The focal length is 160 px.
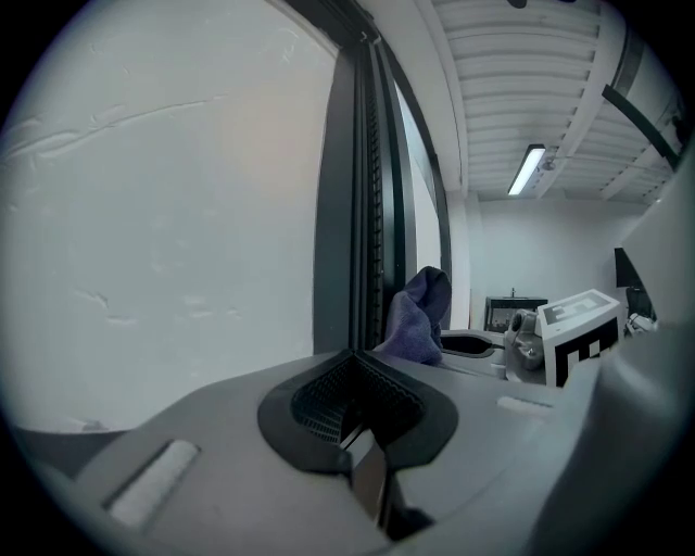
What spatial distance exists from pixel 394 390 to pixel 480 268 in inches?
127.49

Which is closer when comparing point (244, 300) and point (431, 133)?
point (244, 300)

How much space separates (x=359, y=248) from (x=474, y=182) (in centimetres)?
342.4

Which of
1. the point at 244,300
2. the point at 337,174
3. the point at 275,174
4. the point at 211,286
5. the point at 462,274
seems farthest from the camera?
the point at 462,274

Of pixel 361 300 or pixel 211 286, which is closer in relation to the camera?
pixel 211 286

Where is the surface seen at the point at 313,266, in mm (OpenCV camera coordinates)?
(-42, -8, 191)

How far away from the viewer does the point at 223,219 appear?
0.11 meters

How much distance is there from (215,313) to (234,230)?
2.72 inches

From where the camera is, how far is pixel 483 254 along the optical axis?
7.916 ft

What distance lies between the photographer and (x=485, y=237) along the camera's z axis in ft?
8.14

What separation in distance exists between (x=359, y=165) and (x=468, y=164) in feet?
9.46

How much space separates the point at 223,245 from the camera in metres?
0.11

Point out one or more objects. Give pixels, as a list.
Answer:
- cloth (418, 320)

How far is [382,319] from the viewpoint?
15.5 cm

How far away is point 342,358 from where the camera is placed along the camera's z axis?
0.10 m

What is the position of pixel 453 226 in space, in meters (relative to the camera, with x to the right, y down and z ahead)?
(1.685, -0.753, 2.335)

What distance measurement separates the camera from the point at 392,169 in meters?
0.18

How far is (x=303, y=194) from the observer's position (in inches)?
7.04
